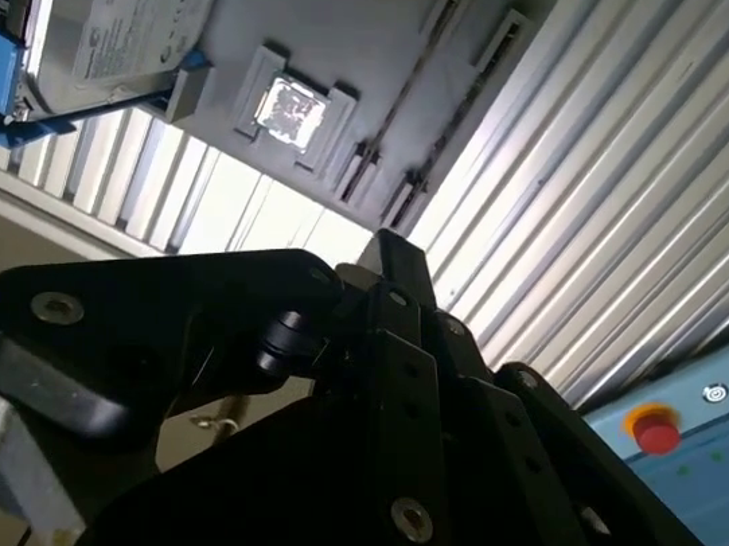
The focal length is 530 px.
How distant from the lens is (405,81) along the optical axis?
31.7 cm

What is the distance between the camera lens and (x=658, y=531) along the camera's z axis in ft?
0.265

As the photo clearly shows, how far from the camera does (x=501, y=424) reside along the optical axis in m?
0.087

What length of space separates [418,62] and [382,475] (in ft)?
0.946

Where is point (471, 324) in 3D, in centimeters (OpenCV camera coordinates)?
(8.1, 3.9, 39.9)

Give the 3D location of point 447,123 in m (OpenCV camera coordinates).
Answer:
(0.051, -0.092, 0.326)

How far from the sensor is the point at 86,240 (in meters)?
0.396

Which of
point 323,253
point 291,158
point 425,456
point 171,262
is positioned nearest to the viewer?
point 425,456

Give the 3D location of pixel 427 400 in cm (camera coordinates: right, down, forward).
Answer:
(1.0, 2.1, 8.6)

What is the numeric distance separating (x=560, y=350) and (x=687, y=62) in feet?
0.690

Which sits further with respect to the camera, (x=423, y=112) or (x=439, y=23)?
(x=423, y=112)

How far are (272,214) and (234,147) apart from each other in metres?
0.053

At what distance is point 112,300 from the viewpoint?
80 mm

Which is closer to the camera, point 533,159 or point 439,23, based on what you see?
point 439,23

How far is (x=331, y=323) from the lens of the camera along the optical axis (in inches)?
4.27

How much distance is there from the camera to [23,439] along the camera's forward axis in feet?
0.221

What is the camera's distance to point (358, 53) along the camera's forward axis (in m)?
0.313

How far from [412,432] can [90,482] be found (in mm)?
42

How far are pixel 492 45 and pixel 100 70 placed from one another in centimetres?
19.9

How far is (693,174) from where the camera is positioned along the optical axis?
1.103ft

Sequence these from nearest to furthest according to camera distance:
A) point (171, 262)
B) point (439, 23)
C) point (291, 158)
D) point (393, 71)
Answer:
point (171, 262) → point (439, 23) → point (393, 71) → point (291, 158)

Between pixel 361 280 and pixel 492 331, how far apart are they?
0.954 feet

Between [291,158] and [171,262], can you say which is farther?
[291,158]
